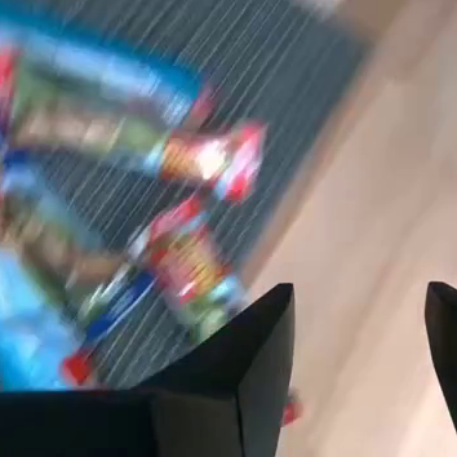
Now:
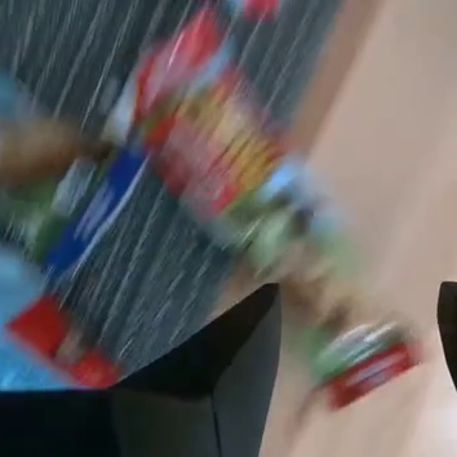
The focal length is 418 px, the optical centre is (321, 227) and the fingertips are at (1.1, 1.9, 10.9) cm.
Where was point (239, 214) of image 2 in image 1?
[195, 308]
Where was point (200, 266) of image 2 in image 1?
[174, 346]
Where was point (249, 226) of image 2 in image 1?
[200, 314]
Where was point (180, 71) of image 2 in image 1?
[174, 224]
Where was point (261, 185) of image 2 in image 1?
[210, 291]
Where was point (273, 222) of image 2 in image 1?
[213, 314]
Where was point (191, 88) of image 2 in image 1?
[180, 233]
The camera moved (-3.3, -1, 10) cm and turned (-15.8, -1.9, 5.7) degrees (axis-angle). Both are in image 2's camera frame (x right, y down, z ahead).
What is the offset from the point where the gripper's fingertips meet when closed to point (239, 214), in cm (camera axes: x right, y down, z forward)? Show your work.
Same point in image 1: (195, 308)
Lens distortion: small
With the camera's turn undone = (195, 308) rotated by (15.8, 1.9, -5.7) degrees = (215, 203)
Disparity in x = 215 − 239 = -24 px
Pixels from centre = 215 − 321 = -106 px
Depth = (focal length × move right − pixels from centre × move ahead) ÷ disparity = (418 × (-3.3) − (-106) × 10) ÷ (-24) = (-1379.4 − (-1060)) ÷ (-24) = -319.4 ÷ (-24) = 13.3 cm
Right of the camera = (x − centre x) × depth ÷ focal length = (239 − 321) × 13.3 ÷ 418 = -2.6 cm
Down from the camera = (y − centre y) × depth ÷ focal length = (214 − 227) × 13.3 ÷ 418 = -0.4 cm
Offset = (right, down, depth) − fingertips = (-2.6, -0.4, 13.3) − (1.1, 1.9, 10.9) = (-3.7, -2.3, 2.4) cm
Is that point where the fingertips would close? no
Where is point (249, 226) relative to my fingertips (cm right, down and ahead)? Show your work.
Same point in image 1: (200, 314)
Lens distortion: small
With the camera's turn undone = (200, 314) rotated by (15.8, 1.9, -5.7) degrees = (221, 208)
Disparity in x = 221 − 249 = -28 px
Pixels from centre = 221 − 321 = -100 px
Depth = (focal length × move right − pixels from centre × move ahead) ÷ disparity = (418 × (-3.3) − (-100) × 10) ÷ (-28) = (-1379.4 − (-1000)) ÷ (-28) = -379.4 ÷ (-28) = 13.5 cm
Right of the camera = (x − centre x) × depth ÷ focal length = (249 − 321) × 13.5 ÷ 418 = -2.3 cm
Down from the camera = (y − centre y) × depth ÷ focal length = (226 − 227) × 13.5 ÷ 418 = 0.0 cm
Offset = (right, down, depth) − fingertips = (-2.3, 0.0, 13.5) − (1.1, 1.9, 10.9) = (-3.4, -1.9, 2.6) cm
Is that point where the fingertips would close? no
